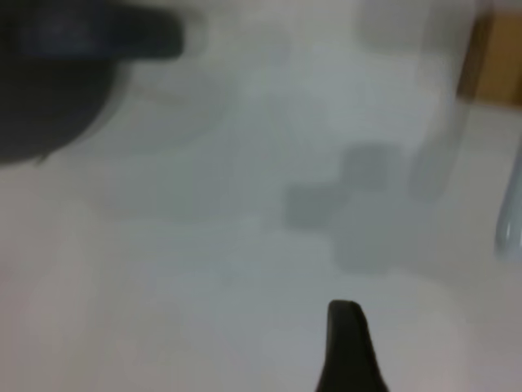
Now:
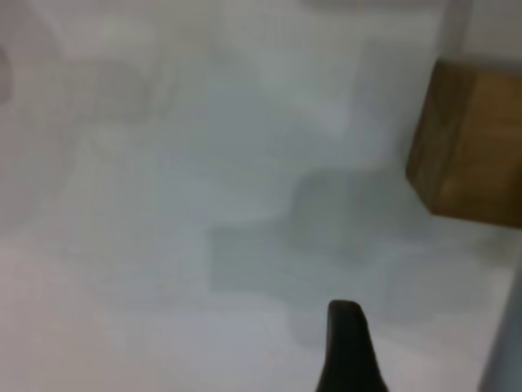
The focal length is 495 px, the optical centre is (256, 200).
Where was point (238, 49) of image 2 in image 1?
[325, 39]
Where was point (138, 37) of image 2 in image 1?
[257, 32]
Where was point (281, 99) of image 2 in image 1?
[353, 73]
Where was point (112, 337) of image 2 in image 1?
[219, 255]
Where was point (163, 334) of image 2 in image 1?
[258, 253]
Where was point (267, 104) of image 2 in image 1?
[343, 77]
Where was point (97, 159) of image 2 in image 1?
[222, 117]
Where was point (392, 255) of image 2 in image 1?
[433, 191]
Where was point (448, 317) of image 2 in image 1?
[476, 242]
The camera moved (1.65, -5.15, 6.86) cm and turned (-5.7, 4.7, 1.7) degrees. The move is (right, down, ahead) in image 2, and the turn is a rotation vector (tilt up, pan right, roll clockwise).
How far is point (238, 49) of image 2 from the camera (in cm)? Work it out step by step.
In image 1: (325, 39)
Lens distortion: small
With the camera's turn undone = (325, 39) rotated by (5.7, -4.7, -1.7) degrees = (280, -17)
Parallax in y = -17 - 49 = -66 px
Pixels from centre = -17 - 200 = -217 px
Depth = (focal length * move down - pixels from centre * move ahead) / parallax = (495 * (-5.15) - (-217) * 6.86) / (-66) = (-2549.25 - (-1488.62)) / (-66) = -1060.63 / (-66) = 16.1 cm
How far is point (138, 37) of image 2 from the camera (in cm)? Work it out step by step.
In image 1: (257, 32)
Lens distortion: small
With the camera's turn undone = (257, 32) rotated by (5.7, -4.7, -1.7) degrees = (210, -25)
Parallax in x = 210 - 138 = 72 px
Pixels from centre = 210 - 256 = -46 px
Depth = (focal length * move right - pixels from centre * move ahead) / parallax = (495 * 1.65 - (-46) * 6.86) / 72 = (816.75 - (-315.56)) / 72 = 1132.31 / 72 = 15.7 cm
